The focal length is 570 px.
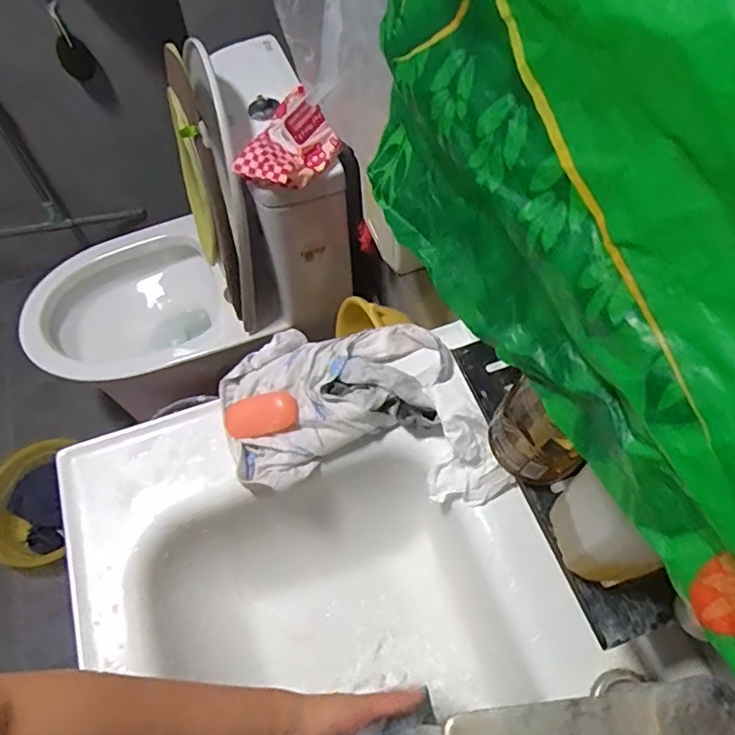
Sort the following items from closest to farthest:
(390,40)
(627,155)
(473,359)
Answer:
(627,155)
(390,40)
(473,359)

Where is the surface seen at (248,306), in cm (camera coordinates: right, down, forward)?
(-22.5, -11.6, 108.2)

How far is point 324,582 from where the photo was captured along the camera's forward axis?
2.091ft

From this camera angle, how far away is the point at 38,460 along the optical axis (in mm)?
1340

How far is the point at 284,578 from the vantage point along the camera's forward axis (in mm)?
629

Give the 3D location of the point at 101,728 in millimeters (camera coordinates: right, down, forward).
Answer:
(-174, 237, 375)

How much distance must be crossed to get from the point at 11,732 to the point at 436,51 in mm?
424

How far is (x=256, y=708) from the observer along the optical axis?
1.468 feet

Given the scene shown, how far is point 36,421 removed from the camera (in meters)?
1.485

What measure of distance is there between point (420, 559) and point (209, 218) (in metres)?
0.675

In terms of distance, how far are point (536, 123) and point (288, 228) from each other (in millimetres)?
801

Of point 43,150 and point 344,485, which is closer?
point 344,485

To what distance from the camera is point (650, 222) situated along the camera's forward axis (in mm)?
145

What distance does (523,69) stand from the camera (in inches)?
6.66

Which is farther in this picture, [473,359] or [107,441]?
[107,441]

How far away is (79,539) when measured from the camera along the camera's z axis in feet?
1.850

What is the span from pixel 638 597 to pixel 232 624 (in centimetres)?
41.7

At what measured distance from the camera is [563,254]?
168 mm

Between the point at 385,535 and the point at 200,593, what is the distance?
20.5cm

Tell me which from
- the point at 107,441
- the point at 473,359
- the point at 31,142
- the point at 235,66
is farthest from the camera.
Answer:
the point at 31,142

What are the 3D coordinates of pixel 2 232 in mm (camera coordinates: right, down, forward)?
(-904, -336, 1418)

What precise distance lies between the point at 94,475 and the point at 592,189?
57.0 centimetres

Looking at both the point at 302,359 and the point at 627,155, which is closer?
the point at 627,155
